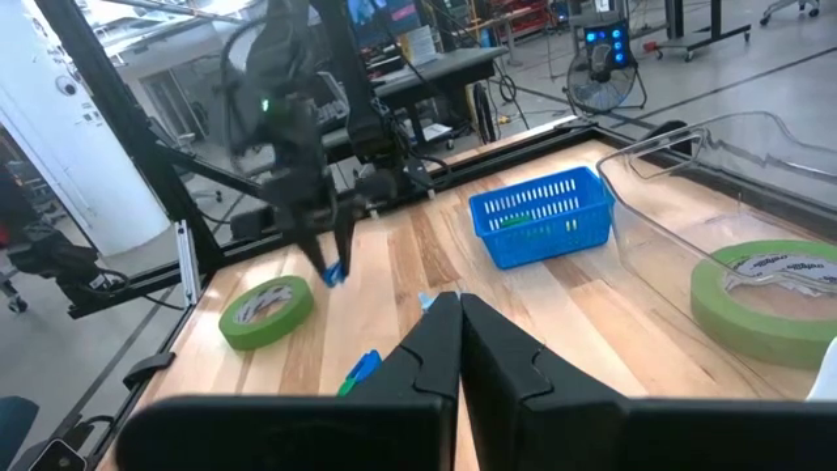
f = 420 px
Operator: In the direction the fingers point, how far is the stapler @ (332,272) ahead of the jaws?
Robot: 34.4 centimeters more.
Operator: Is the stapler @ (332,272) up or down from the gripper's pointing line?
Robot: Move the gripper down.
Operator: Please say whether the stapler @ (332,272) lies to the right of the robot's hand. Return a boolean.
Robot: false
